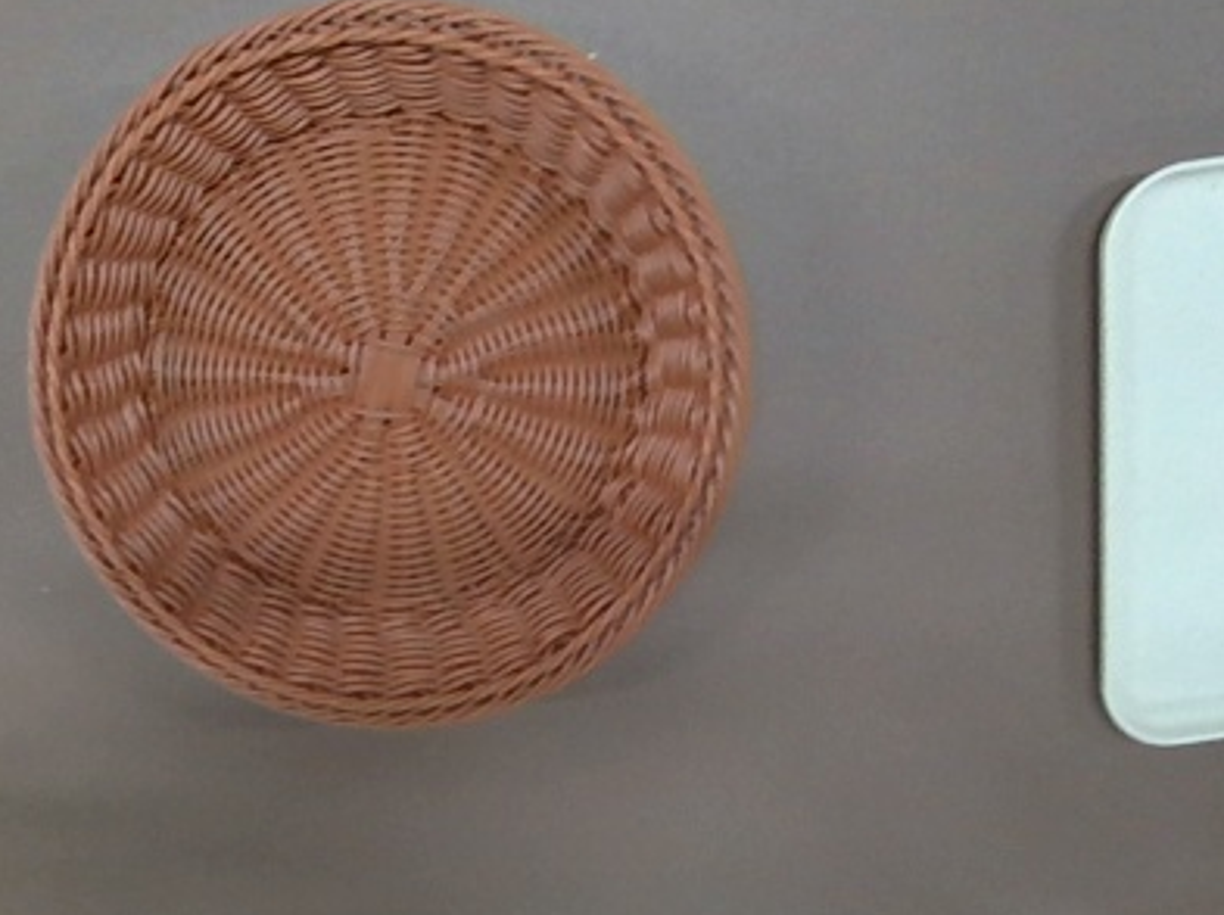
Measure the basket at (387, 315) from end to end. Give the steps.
Real size ≈ 28.8 cm
Opposite edges: (134, 108), (645, 618)
Apparent size = √((645 - 134)² + (618 - 108)²) = 722 px
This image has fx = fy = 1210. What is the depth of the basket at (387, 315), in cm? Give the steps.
Distance from the camera = focal length × real size / apparent size = 1210 × 28.8 / 722 = 48.3 cm
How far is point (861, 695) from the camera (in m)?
0.582
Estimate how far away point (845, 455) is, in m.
0.551
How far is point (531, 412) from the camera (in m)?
0.534
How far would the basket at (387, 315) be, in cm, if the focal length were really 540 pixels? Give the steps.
Distance from the camera = focal length × real size / apparent size = 540 × 28.8 / 722 = 21.5 cm
